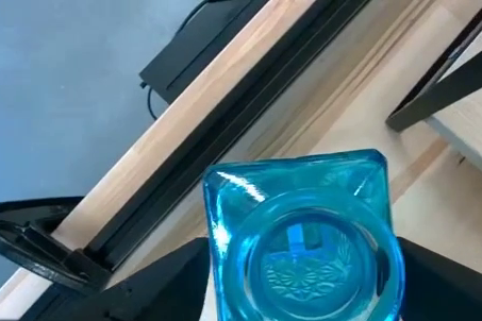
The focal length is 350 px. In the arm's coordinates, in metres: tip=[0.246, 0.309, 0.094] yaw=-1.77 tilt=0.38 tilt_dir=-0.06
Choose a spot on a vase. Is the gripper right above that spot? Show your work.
Vase: at (302, 265)
Spot straight below the gripper: (303, 254)
Gap right in the image ≈ 0.000 m
Gap up in the image ≈ 0.000 m
Image right, in the arm's axes = (cos(yaw), sin(yaw)) = (cos(-1.77), sin(-1.77)) = (-0.198, -0.980)
Image up, in the arm's axes = (-sin(yaw), cos(yaw)) = (0.980, -0.198)
Move = gap right × image right + gap up × image up = 0.000 × (-0.198, -0.980) + 0.000 × (0.980, -0.198) = (0.000, 0.000) m
Target = tip + move = (0.246, 0.309) + (0.000, 0.000) = (0.246, 0.309) m
Distance to move = √(0.000² + 0.000²) = 0.000 m
Lined up (within 0.02 m)? 0.000 < 0.02, so yes
